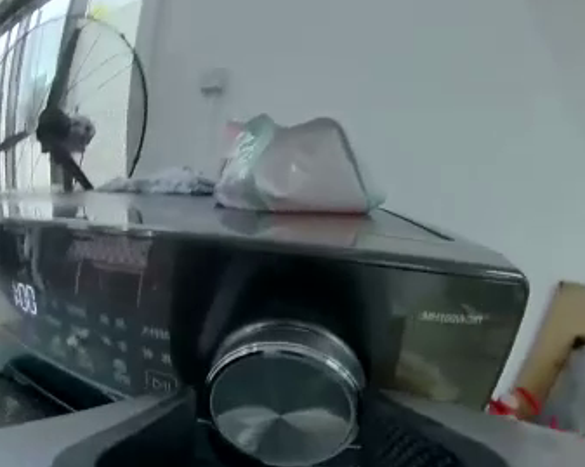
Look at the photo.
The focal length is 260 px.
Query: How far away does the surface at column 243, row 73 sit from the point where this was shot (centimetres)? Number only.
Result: 96.1
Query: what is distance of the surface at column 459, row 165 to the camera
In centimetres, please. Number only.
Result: 90.6
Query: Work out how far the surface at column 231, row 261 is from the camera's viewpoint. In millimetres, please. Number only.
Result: 88
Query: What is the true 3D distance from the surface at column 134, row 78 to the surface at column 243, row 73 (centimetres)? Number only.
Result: 50.3
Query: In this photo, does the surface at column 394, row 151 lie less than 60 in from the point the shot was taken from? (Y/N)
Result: Y
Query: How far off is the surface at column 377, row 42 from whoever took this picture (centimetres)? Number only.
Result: 86.8
